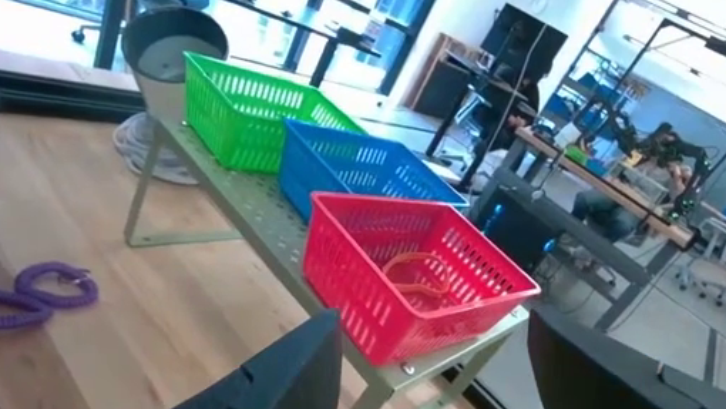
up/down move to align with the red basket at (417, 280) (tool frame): 108 millimeters down.
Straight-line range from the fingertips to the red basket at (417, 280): 277 millimeters.
